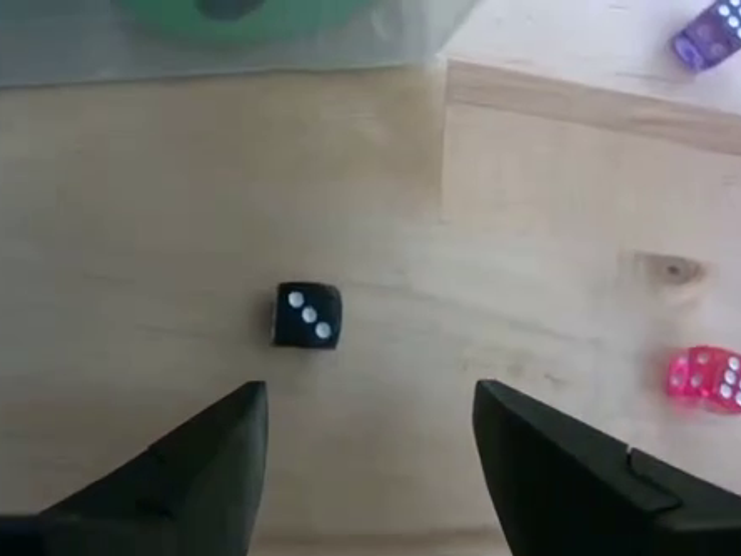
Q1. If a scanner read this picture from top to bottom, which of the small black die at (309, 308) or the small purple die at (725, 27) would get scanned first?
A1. The small purple die

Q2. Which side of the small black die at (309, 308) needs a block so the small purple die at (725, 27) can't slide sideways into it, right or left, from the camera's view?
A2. Right

